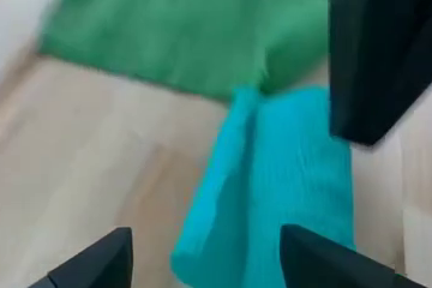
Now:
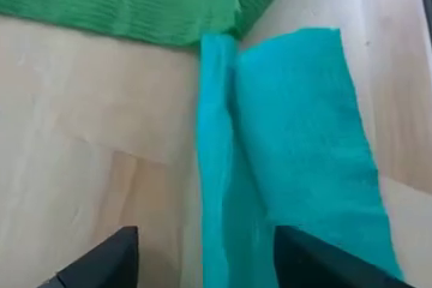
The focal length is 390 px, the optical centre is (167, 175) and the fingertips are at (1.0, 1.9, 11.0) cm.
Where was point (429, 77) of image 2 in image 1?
out of view
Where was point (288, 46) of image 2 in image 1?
[296, 100]
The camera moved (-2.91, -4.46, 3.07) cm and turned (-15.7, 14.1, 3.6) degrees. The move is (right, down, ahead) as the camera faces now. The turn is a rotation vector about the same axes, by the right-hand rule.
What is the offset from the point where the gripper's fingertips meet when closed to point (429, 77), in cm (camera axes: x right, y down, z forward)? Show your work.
Match in image 1: out of view, so can't triangulate
Estimated depth ≈ 20.9 cm
Right of the camera ≈ 14.2 cm
Down from the camera ≈ -5.3 cm
From the fingertips = (right, down, depth) − fingertips = (14.2, -5.3, 20.9) − (1.0, 1.9, 11.0) = (13.2, -7.2, 9.9) cm
Between the fingers? no
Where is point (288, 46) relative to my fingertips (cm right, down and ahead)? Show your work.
Match in image 1: (296, 100)
Lens distortion: small
Without the rotation = (296, 100) rotated by (15.7, -14.1, -3.6) degrees = (194, -19)
Shift in x = 194 − 288 = -94 px
Pixels from centre = 194 − 167 = 27 px
Depth = (focal length × move right − pixels from centre × move ahead) ÷ shift = (390 × (-2.91) − 27 × 3.07) ÷ (-94) = (-1134.9 − 82.89) ÷ (-94) = -1217.79 ÷ (-94) = 13.0 cm
Right of the camera = (x − centre x) × depth ÷ focal length = (288 − 167) × 13.0 ÷ 390 = 4.0 cm
Down from the camera = (y − centre y) × depth ÷ focal length = (46 − 175) × 13.0 ÷ 390 = -4.3 cm
From the fingertips = (right, down, depth) − fingertips = (4.0, -4.3, 13.0) − (1.0, 1.9, 11.0) = (3.0, -6.2, 2.0) cm
Between the fingers? no
